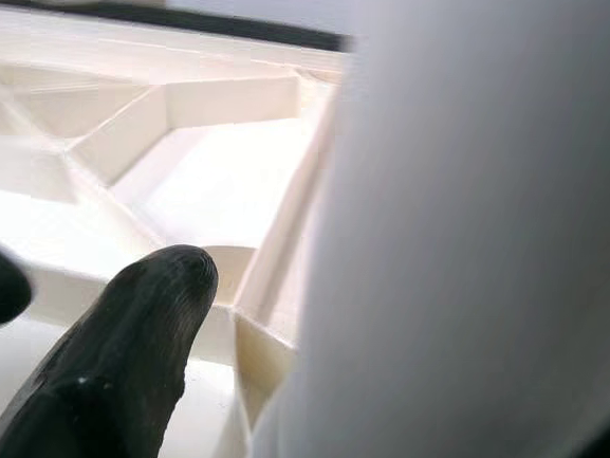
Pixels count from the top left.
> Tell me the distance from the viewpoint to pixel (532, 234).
That's 66 mm.
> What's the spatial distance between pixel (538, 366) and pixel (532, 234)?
20 mm
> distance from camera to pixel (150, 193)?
It's 212 mm away.
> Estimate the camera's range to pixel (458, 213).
The camera is 74 mm from pixel (458, 213).
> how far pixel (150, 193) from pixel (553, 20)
Approximately 188 mm.
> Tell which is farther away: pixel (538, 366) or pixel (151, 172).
Pixel (151, 172) sits farther back.
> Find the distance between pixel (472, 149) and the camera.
I'd say 75 mm.
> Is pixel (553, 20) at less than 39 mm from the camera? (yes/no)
no
